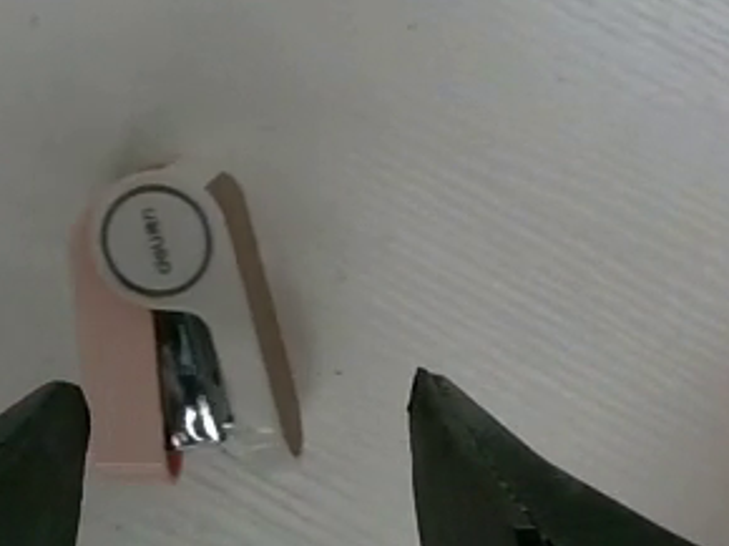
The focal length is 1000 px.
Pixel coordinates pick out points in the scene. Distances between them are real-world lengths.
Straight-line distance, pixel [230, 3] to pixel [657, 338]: 111 mm.
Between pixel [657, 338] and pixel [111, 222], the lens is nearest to pixel [111, 222].
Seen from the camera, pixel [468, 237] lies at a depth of 206 mm.
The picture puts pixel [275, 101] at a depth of 199 mm.
